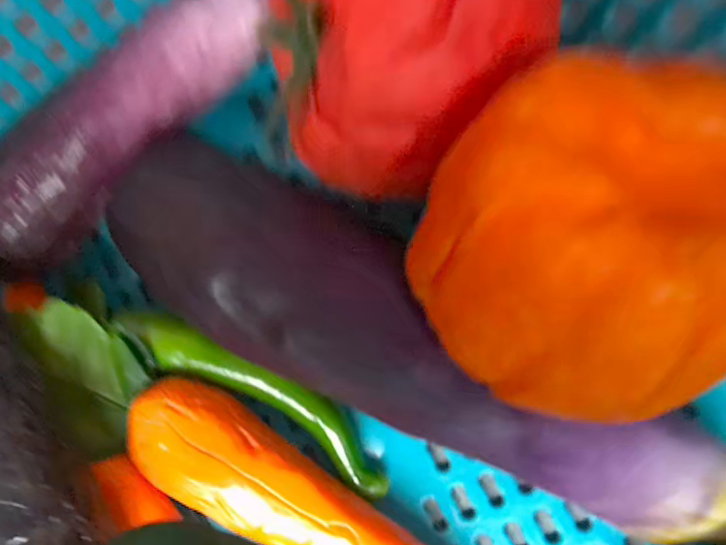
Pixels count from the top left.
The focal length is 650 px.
Between the point at (426, 296) and the point at (593, 164), which is nearer the lens?
point at (593, 164)
What is the direct line distance between the point at (593, 164) and the point at (426, 296), in cm? Number only.
4.1
Depth check: is the point at (619, 102) in front of the point at (52, 336) from the camera's point of view?
yes
What is the distance between the camera and the point at (394, 3), in cm? Number only.
14.9
what is distance of the point at (688, 505) to the camera
Report lengths in cm. Number only.
18.0
How far into the scene is the point at (391, 327), counting from the camera, in cm? Number only.
17.0
dist the point at (391, 327) to the point at (52, 336), in cm? Number only.
10.4
how far apart the point at (394, 3) and the point at (688, 505)
Report lengths in cm. Number only.
13.2
